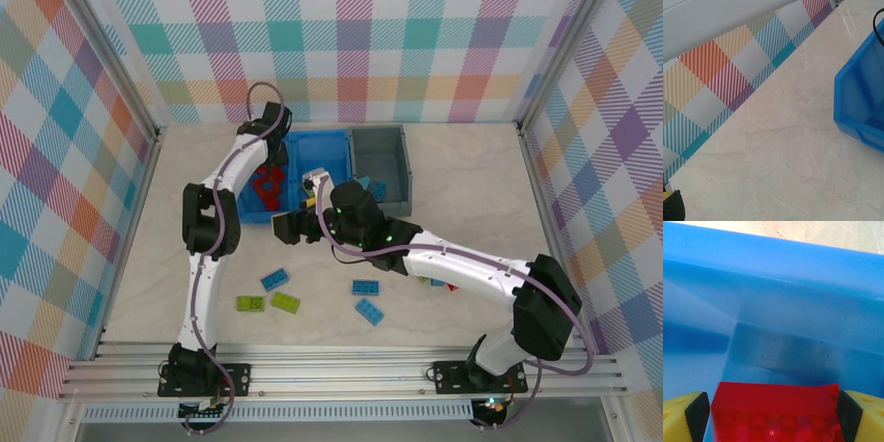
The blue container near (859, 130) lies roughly 0.258 m from the fingertips.
